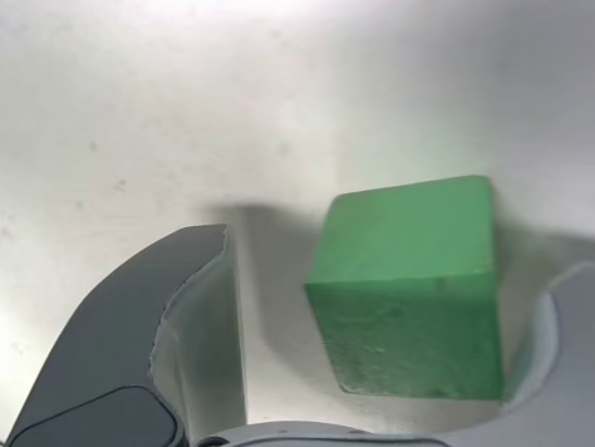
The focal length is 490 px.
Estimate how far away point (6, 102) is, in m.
0.160
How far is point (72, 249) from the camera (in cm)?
19.6
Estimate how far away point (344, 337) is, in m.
0.112
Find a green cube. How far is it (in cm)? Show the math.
Location: (409, 280)
Edge pixels: (308, 301), (496, 289)
Span in pixels = sqrt((496 - 308)^2 + (301 - 289)^2) = 188 px
Real span ≈ 3.8 cm
Distance from the camera = focal length * real span / span in pixels = 490 * 3.8 / 188 = 9.9 cm
